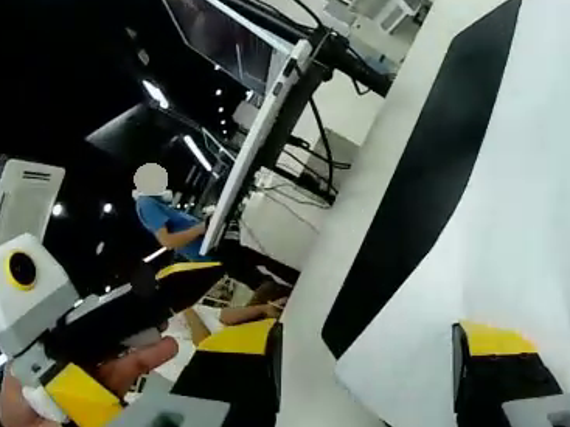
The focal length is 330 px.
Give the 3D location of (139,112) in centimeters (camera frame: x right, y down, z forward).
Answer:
(-78.4, -49.3, 154.0)

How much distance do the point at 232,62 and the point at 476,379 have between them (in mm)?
566

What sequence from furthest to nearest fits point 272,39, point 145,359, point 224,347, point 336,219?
point 336,219 > point 272,39 > point 145,359 > point 224,347

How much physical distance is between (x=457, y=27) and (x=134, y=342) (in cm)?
41.5

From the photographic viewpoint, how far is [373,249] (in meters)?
0.237

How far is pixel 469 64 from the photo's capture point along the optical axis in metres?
0.213

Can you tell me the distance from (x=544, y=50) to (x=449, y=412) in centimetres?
19.1

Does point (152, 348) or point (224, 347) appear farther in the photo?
point (152, 348)

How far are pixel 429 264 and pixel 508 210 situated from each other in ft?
0.180

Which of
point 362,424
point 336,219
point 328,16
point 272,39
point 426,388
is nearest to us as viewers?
point 426,388

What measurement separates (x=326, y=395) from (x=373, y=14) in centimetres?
326.3

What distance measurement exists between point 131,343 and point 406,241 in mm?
199

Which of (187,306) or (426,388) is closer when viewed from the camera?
(426,388)

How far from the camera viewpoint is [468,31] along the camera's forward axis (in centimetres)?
24.4

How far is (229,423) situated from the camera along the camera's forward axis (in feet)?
0.184

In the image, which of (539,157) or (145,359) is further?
(145,359)

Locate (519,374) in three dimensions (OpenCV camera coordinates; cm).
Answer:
(5.7, 4.4, 6.2)

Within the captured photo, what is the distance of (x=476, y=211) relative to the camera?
0.458ft

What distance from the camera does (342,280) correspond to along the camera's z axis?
0.270 m

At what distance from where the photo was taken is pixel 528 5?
15.2 cm

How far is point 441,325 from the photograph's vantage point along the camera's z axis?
12.7 centimetres

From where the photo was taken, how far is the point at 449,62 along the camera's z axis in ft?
0.837

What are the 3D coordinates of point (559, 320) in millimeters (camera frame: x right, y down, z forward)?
(81, 36, 70)
